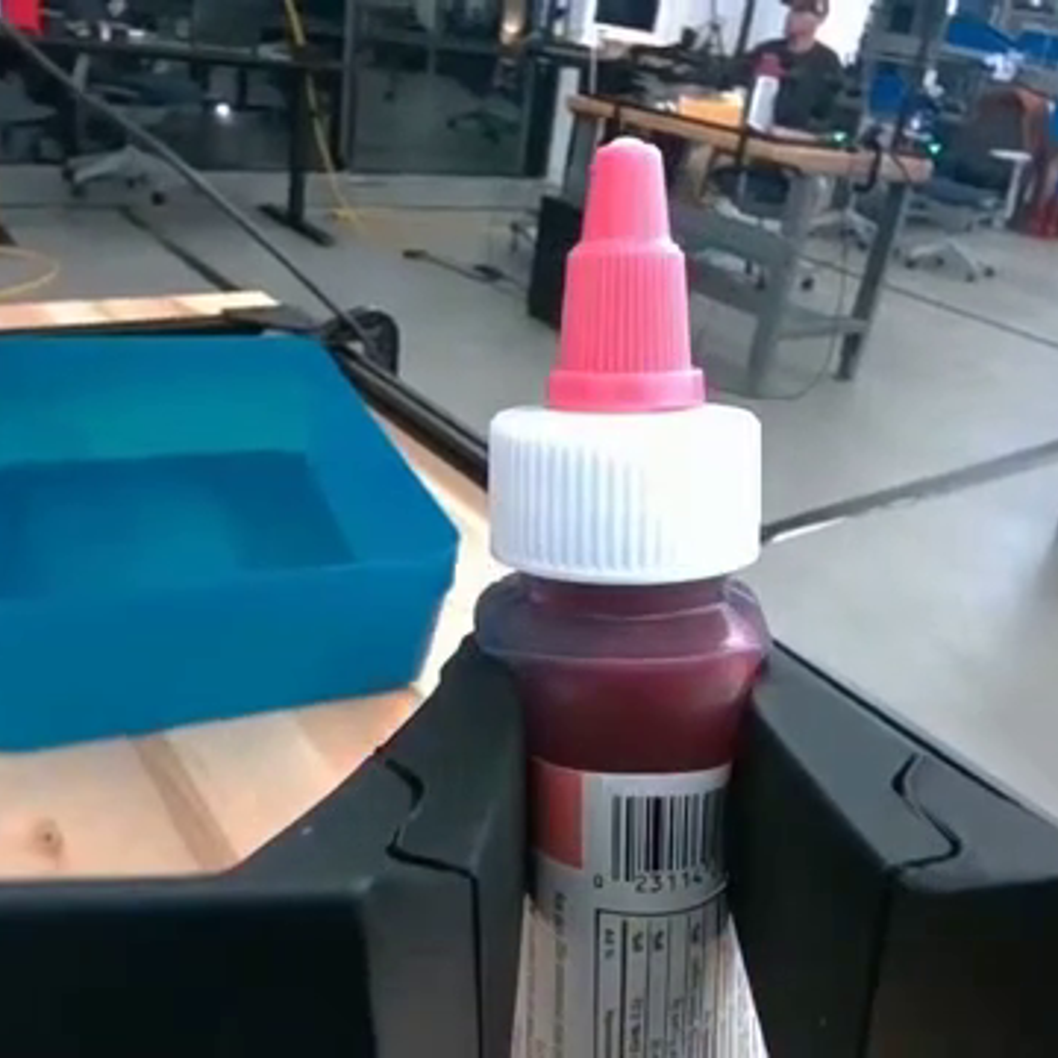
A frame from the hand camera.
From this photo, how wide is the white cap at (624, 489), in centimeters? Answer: 1.5
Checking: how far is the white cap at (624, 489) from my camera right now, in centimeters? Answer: 8.4
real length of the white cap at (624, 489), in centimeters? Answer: 2.5
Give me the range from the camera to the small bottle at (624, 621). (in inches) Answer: 3.5
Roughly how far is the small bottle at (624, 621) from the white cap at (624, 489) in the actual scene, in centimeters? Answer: 1.2
